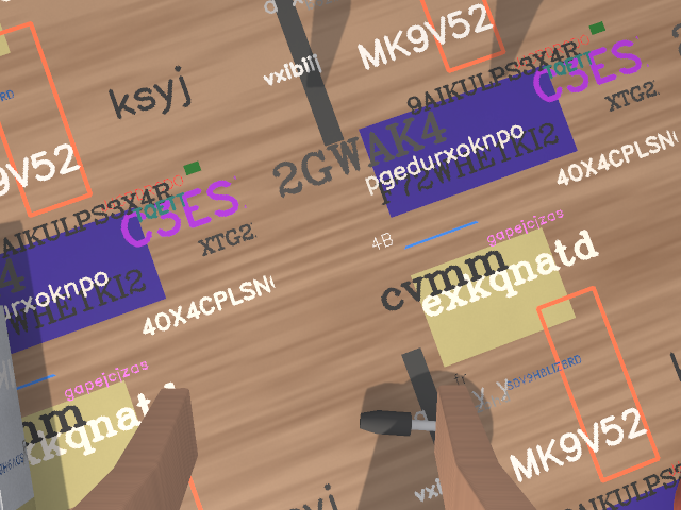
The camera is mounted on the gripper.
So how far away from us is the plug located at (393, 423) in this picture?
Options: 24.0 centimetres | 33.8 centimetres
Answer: 24.0 centimetres
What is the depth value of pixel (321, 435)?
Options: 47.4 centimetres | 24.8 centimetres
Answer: 24.8 centimetres
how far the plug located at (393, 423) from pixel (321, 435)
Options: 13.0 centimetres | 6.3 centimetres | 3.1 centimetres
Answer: 3.1 centimetres
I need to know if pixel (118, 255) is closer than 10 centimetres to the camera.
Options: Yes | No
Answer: No
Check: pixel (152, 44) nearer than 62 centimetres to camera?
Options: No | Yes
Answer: Yes
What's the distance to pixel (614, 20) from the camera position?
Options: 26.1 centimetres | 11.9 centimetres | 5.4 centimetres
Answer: 26.1 centimetres
